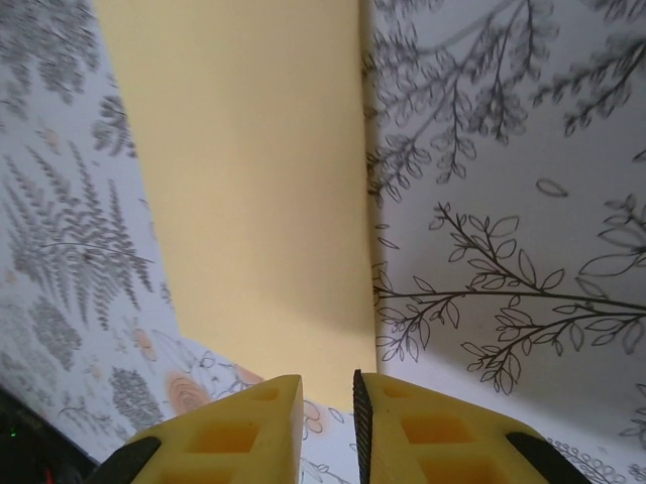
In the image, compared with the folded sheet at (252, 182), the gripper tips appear lower.
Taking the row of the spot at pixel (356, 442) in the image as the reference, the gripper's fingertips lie above it.
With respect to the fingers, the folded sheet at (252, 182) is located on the left.
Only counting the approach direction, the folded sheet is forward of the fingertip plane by 4 cm.
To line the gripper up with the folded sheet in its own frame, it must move 4 cm up.
